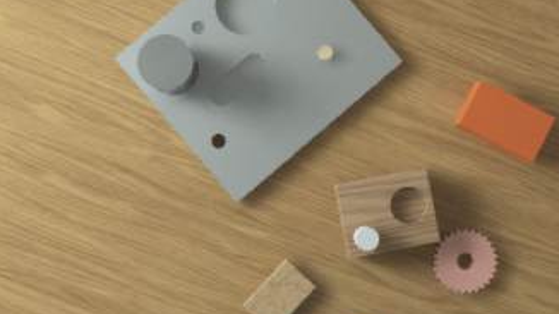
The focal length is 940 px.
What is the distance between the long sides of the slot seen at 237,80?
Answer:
2.2 centimeters
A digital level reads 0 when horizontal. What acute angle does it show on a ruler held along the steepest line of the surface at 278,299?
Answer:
0°
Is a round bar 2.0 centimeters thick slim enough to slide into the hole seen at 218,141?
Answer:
no
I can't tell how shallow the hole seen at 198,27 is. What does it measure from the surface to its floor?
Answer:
0.4 centimeters
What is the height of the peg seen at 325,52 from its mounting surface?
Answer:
0.8 centimeters
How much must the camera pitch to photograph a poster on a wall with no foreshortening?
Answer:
90°
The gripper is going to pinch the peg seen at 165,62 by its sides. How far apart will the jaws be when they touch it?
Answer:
4.7 centimeters
